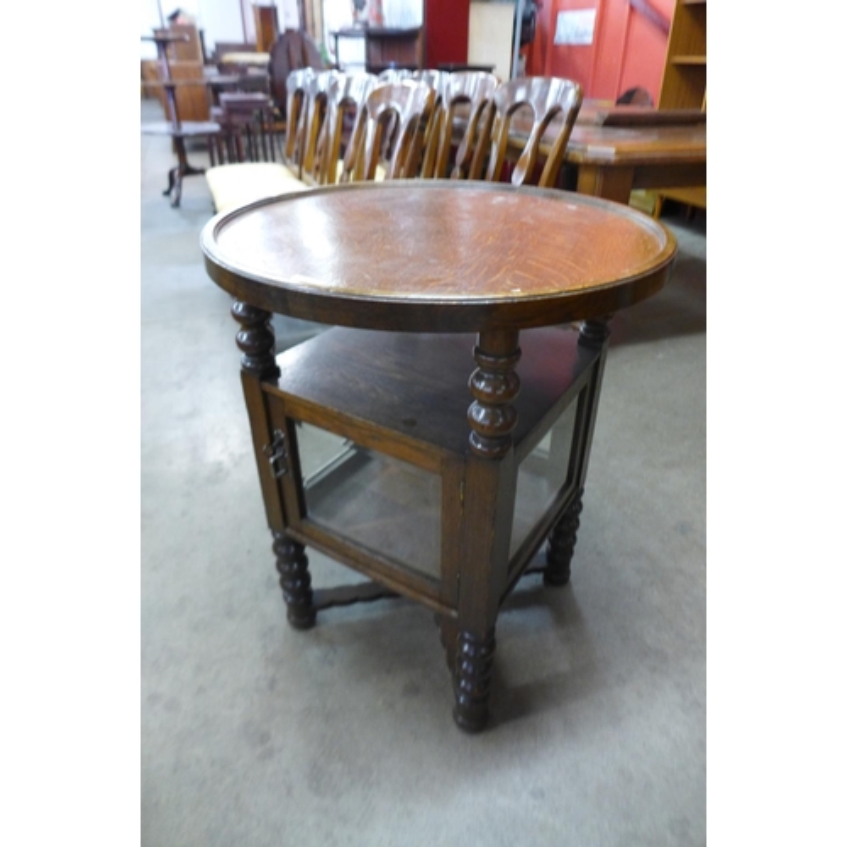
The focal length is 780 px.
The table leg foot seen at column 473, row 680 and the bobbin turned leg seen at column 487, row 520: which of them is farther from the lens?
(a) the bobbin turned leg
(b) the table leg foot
b
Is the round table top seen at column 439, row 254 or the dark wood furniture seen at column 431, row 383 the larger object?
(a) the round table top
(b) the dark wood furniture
b
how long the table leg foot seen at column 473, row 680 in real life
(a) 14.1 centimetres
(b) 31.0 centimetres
a
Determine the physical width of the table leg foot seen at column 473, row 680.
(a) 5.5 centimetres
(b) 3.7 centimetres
a
